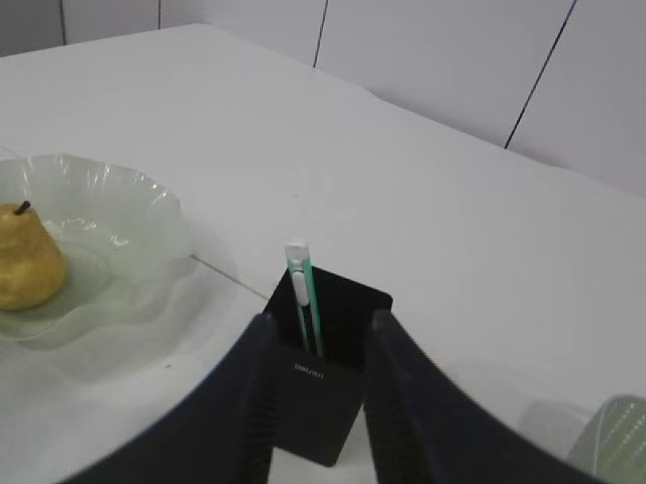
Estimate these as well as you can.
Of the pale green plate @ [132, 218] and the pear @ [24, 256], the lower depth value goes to the pear.
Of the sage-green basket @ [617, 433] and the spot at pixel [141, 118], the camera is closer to the sage-green basket @ [617, 433].
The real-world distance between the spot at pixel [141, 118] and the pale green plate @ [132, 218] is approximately 0.273 m.
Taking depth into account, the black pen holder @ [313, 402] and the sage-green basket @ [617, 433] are 0.206 m apart.
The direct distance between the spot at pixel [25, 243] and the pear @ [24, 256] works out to 0.010 m.
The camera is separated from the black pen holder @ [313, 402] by 0.302 m.
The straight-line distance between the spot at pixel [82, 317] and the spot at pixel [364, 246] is 0.297 m.
